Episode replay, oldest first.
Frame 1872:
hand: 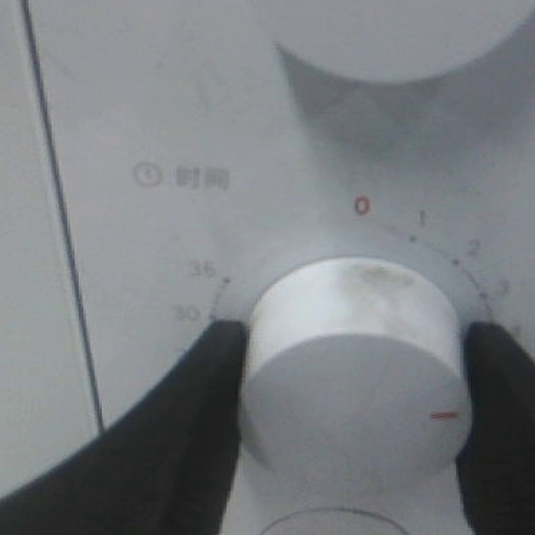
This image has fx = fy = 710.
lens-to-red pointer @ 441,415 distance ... 10.6 cm
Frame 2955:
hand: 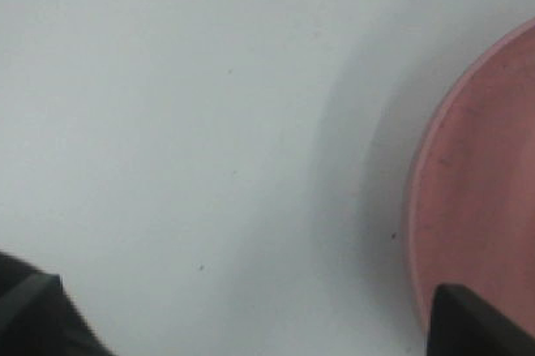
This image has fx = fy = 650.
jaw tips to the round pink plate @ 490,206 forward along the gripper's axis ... 13.8 cm
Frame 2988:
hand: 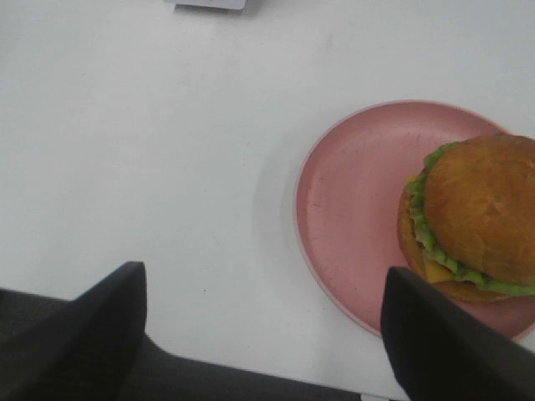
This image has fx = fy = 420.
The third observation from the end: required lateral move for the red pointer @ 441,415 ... right
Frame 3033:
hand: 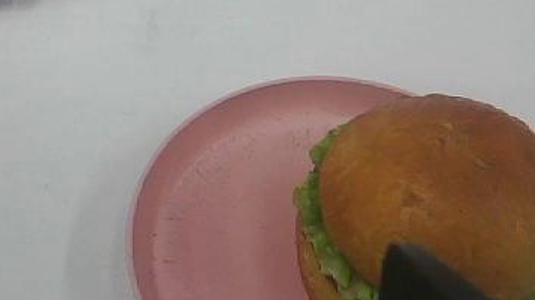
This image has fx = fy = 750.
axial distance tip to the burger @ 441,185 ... 14.2 cm
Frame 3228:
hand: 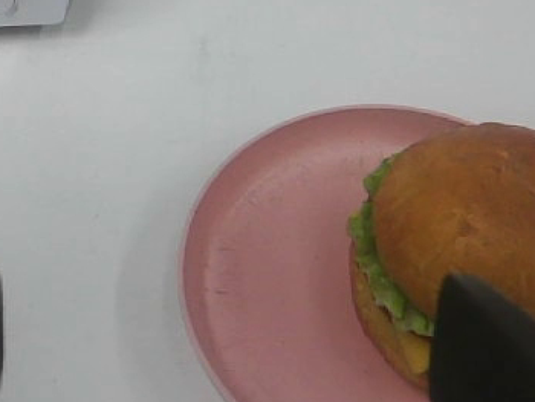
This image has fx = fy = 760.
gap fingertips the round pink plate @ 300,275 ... 25.9 cm
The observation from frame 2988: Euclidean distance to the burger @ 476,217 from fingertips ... 15.9 cm
